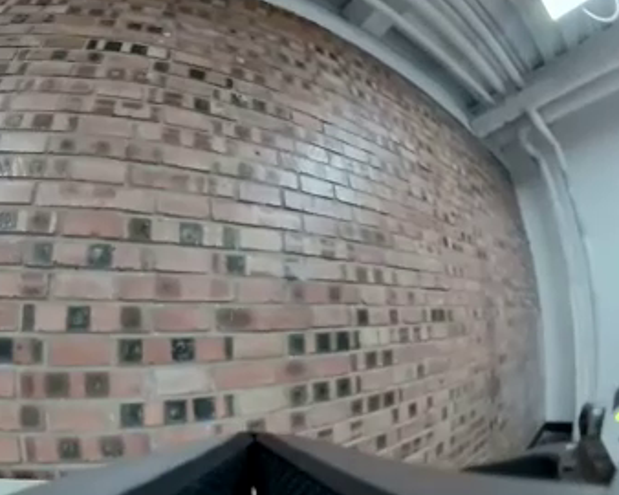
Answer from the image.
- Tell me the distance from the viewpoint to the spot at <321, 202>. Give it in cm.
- 73.7 centimeters
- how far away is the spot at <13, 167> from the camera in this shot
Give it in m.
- 0.325 meters
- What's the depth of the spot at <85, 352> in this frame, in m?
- 0.324 meters
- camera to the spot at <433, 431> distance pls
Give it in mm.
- 778 millimeters
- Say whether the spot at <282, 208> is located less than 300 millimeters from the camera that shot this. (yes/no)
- no
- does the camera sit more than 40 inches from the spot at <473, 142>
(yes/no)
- yes
